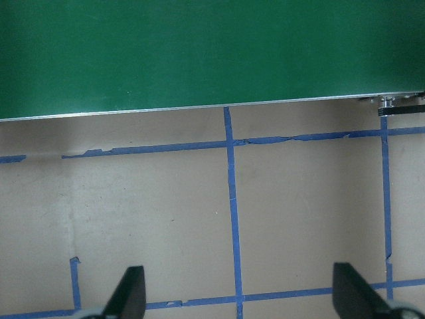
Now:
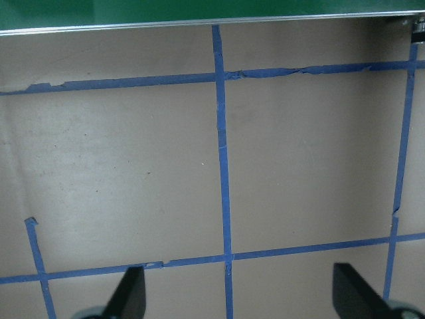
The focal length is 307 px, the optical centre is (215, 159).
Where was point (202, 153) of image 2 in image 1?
[216, 204]
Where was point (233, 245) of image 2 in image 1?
[243, 287]
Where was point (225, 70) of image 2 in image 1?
[234, 139]
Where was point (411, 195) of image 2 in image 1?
[400, 242]
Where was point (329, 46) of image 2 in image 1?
[314, 120]
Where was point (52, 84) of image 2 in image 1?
[103, 150]
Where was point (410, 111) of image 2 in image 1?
[388, 169]
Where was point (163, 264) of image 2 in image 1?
[181, 303]
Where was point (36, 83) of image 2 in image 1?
[91, 149]
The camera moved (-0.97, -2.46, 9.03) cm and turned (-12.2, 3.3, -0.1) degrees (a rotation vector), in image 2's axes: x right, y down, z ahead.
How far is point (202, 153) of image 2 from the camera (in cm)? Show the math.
Match in image 1: (216, 204)
Lens distortion: small
With the camera's turn undone = (216, 204) rotated by (12.2, -3.3, 0.1) degrees = (198, 138)
Shift in y = 138 - 153 = -15 px
Pixels from centre = 138 - 159 = -21 px
Depth = (focal length * move down - pixels from centre * move ahead) / shift = (307 * (-2.46) - (-21) * 9.03) / (-15) = (-755.22 - (-189.63)) / (-15) = -565.59 / (-15) = 37.7 cm
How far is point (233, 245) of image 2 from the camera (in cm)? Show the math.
Match in image 1: (243, 287)
Lens distortion: small
With the camera's turn undone = (243, 287) rotated by (12.2, -3.3, 0.1) degrees = (224, 215)
Shift in y = 215 - 245 = -30 px
Pixels from centre = 215 - 159 = 56 px
Depth = (focal length * move down - pixels from centre * move ahead) / shift = (307 * (-2.46) - 56 * 9.03) / (-30) = (-755.22 - 505.68) / (-30) = -1260.9 / (-30) = 42.0 cm
